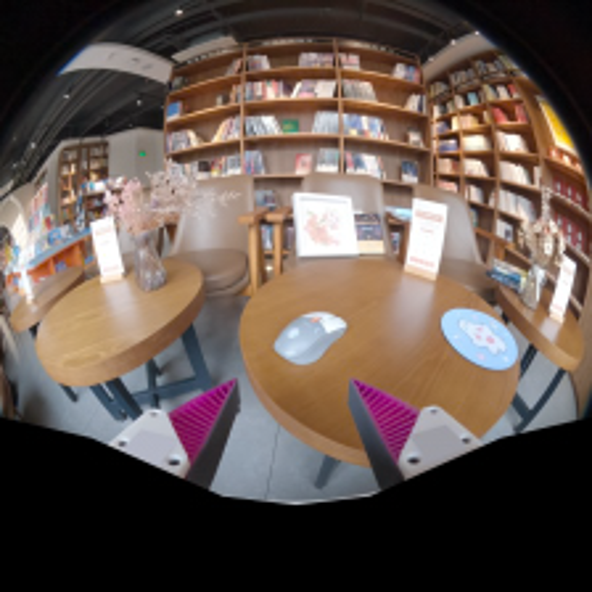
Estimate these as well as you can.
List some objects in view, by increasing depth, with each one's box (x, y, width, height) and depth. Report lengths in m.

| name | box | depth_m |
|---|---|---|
| gray computer mouse | [275, 312, 71, 53] | 0.319 |
| round blue mouse pad | [441, 309, 77, 61] | 0.331 |
| glass vase | [135, 230, 31, 61] | 0.493 |
| white table sign | [90, 217, 34, 66] | 0.510 |
| white table sign | [404, 198, 43, 82] | 0.531 |
| white framed picture | [293, 193, 66, 63] | 0.999 |
| beige chair | [412, 185, 85, 119] | 1.062 |
| book | [354, 214, 32, 40] | 1.066 |
| beige chair | [267, 172, 127, 106] | 1.098 |
| beige chair | [169, 174, 98, 122] | 1.176 |
| book | [280, 119, 19, 16] | 1.722 |
| book | [402, 161, 16, 21] | 1.750 |
| book | [296, 153, 16, 21] | 1.925 |

